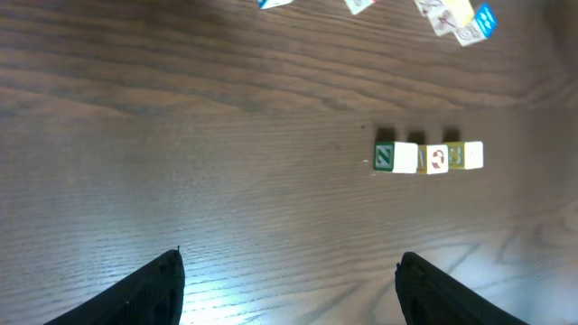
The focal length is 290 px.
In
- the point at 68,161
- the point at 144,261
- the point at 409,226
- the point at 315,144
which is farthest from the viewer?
the point at 409,226

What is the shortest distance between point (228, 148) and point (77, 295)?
15.1 centimetres

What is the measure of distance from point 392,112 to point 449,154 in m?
0.093

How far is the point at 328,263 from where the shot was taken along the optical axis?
0.292 metres

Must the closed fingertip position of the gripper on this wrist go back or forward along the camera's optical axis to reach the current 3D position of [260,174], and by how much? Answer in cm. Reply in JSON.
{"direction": "forward", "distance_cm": 16.5}

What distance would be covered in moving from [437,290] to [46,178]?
23.8 centimetres

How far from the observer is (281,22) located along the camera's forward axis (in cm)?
26.4

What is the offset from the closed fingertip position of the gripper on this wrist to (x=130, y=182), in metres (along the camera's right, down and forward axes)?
(-0.119, -0.019, 0.122)

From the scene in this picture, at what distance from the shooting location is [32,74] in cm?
19.2

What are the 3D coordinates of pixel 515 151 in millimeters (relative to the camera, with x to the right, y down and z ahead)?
(323, -17, 418)

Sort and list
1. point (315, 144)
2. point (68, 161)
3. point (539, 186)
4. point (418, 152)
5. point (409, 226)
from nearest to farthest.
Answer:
point (68, 161) < point (315, 144) < point (418, 152) < point (409, 226) < point (539, 186)

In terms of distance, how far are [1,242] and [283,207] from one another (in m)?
0.198

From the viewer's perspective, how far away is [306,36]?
0.274 metres

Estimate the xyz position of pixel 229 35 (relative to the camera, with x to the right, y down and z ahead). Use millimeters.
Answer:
(-51, -107, 245)

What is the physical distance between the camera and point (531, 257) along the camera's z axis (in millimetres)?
445

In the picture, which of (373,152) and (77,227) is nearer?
(77,227)

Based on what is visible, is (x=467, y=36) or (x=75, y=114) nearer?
(x=75, y=114)

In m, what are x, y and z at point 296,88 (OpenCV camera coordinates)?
(0.005, -0.069, 0.272)

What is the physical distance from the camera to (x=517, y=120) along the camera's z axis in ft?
1.376

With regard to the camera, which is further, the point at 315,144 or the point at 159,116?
the point at 315,144

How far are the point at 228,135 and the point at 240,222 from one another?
75 mm

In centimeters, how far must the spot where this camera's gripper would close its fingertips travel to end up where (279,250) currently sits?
18.1

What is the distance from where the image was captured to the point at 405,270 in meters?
0.091

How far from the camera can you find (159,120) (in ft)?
0.736

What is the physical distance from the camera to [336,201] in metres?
0.294

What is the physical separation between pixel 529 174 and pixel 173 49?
50.7cm

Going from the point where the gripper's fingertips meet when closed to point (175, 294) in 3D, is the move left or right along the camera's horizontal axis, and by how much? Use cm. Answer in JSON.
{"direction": "left", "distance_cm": 3.5}
